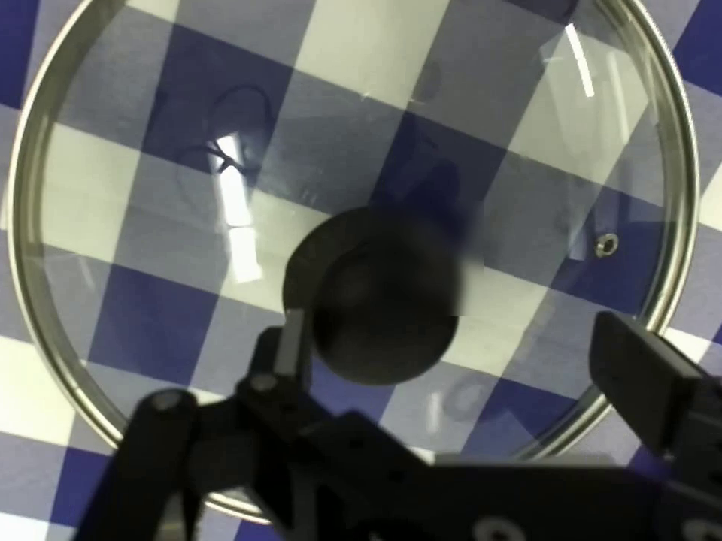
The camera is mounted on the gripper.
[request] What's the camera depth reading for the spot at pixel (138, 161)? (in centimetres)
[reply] 20 cm or so.
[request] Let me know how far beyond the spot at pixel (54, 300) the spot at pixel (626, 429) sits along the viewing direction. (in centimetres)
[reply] It's 5 cm deeper.
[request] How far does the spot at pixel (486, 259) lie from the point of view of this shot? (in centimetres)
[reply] 23 cm from the camera.
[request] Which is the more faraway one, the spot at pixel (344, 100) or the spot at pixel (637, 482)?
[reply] The spot at pixel (344, 100) is the more distant one.
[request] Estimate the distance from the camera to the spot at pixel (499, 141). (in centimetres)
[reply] The depth is 21 cm.
